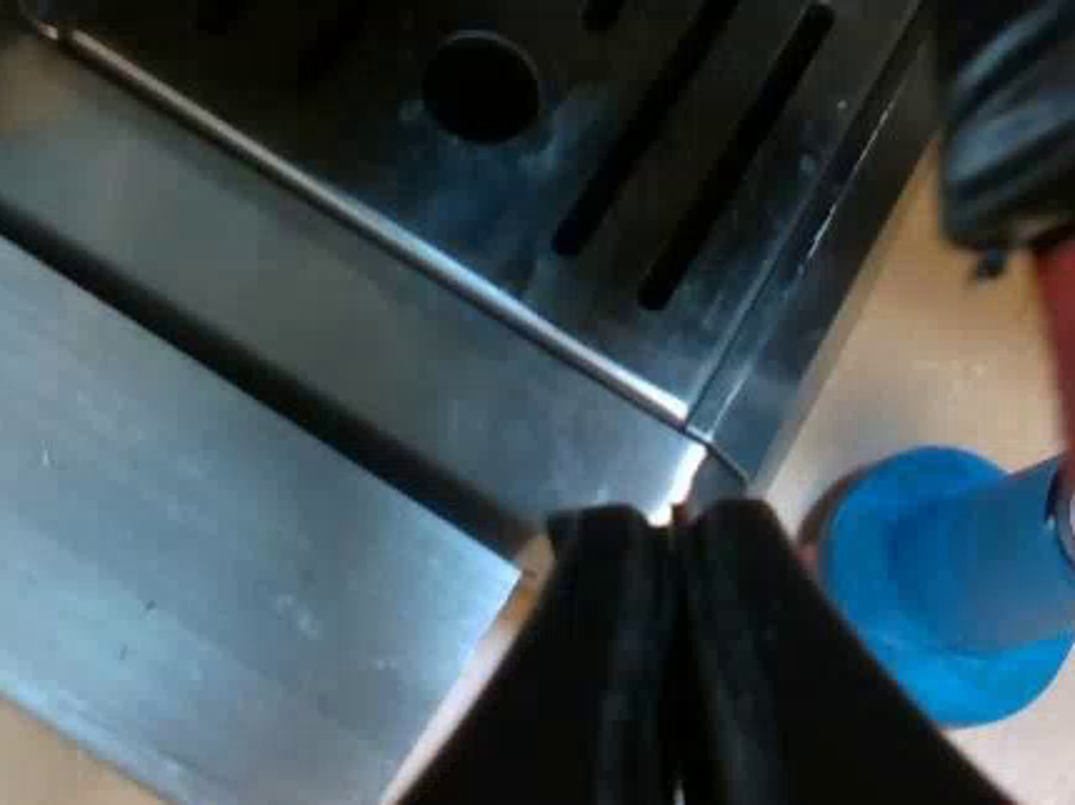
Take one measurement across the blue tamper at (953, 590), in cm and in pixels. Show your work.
Actual span ≈ 5.0 cm
Edges: (945, 449), (961, 726)
Apparent span = √((961 − 945)² + (726 − 449)²) = 277 px
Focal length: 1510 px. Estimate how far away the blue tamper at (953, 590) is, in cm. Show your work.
Depth = focal length × actual span / apparent span = 1510 × 5.0 / 277 = 27.3 cm
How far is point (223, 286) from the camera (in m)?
0.22
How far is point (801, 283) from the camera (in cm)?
24.4
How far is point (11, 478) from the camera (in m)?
0.21
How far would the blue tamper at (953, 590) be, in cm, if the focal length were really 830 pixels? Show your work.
Depth = focal length × actual span / apparent span = 830 × 5.0 / 277 = 15.0 cm
